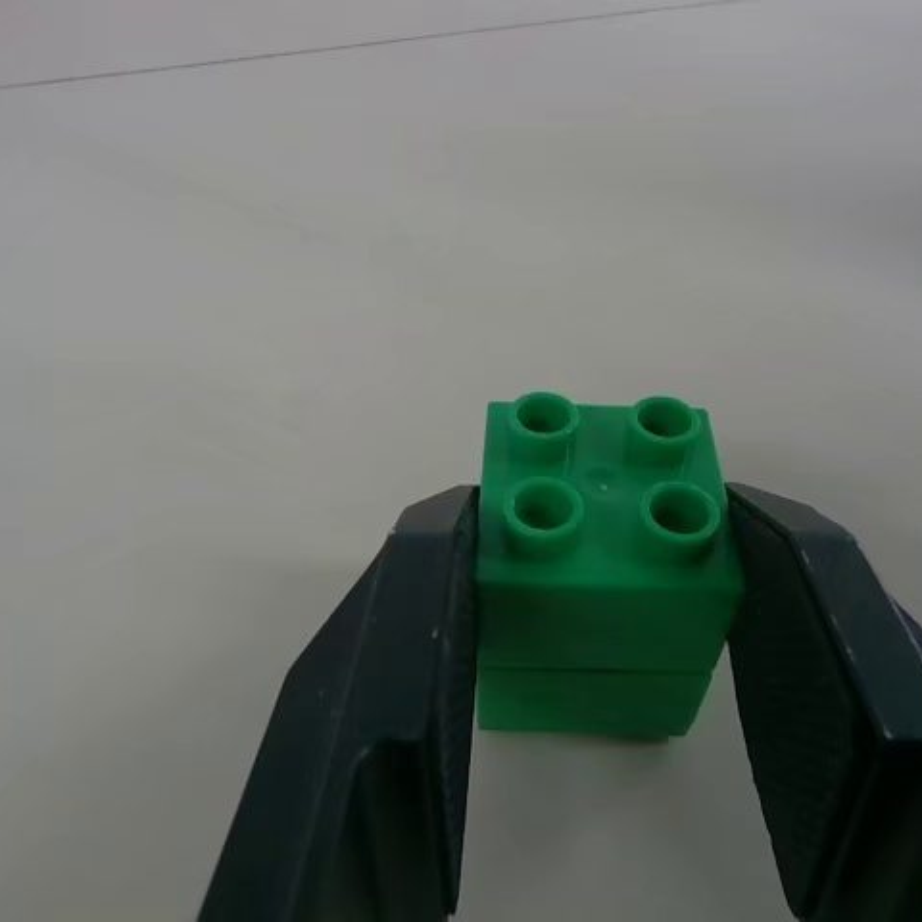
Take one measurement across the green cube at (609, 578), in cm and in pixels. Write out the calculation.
True size ≈ 4.5 cm
Opposite edges: (604, 737), (615, 406)
Size in pixels = sqrt((615 - 604)^2 + (737 - 406)^2) = 331 px
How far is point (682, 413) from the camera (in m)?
0.098
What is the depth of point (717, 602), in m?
0.086
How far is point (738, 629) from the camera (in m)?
0.088
